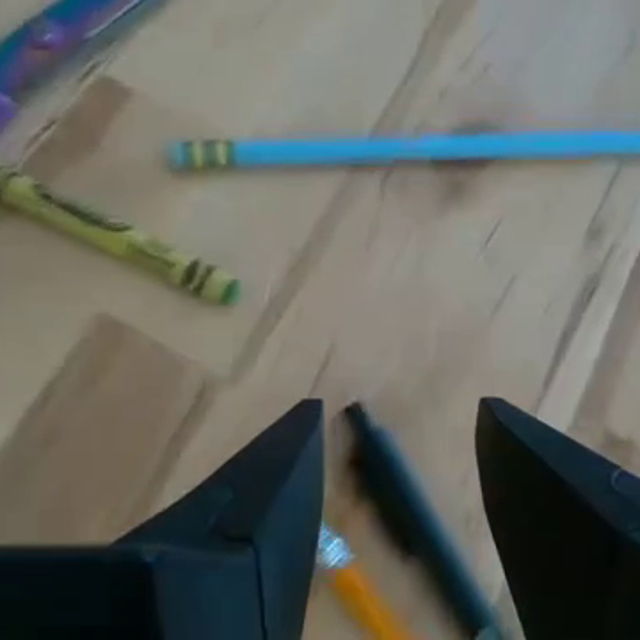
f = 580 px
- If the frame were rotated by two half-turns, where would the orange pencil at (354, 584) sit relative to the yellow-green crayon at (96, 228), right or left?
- right
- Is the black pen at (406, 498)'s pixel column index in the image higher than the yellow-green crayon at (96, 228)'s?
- yes
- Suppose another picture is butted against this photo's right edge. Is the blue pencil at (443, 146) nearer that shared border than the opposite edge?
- yes
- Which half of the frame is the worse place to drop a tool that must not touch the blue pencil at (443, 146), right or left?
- right
